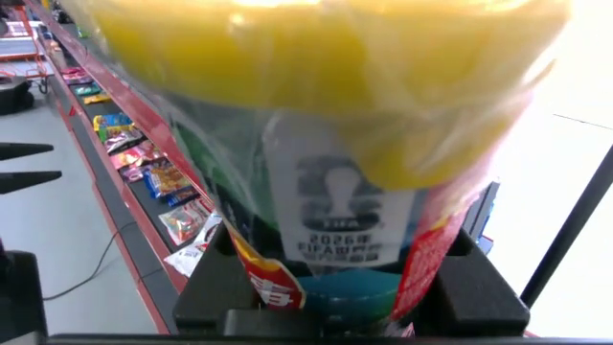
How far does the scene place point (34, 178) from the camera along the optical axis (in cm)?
44.0

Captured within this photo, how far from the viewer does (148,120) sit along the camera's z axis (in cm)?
44.0

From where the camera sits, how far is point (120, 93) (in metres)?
0.53

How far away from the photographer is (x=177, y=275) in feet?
2.16

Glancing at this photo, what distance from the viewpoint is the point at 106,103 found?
1278mm

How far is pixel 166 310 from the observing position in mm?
954

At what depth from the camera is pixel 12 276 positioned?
507 mm
